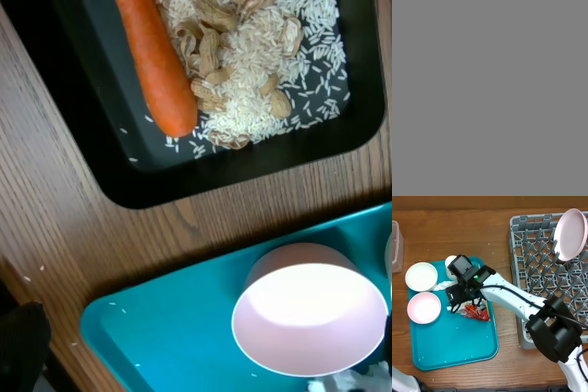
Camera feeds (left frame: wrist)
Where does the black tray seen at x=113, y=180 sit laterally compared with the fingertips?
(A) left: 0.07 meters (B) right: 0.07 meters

A

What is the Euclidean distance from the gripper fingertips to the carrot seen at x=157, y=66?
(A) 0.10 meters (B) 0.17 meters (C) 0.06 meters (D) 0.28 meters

B

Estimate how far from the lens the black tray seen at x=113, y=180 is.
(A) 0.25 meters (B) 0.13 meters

A

